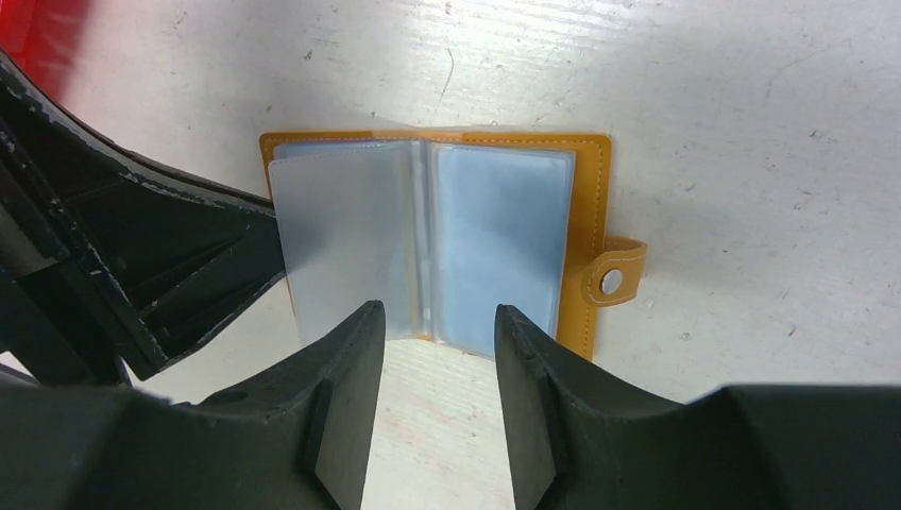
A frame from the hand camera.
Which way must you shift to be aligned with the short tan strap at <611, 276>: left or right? From the hand's current position, the short tan strap at <611, 276> is to the right.
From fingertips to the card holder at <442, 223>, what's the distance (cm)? The distance from the fingertips to the card holder at <442, 223> is 6.2cm.
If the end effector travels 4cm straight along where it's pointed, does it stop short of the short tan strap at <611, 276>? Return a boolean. False
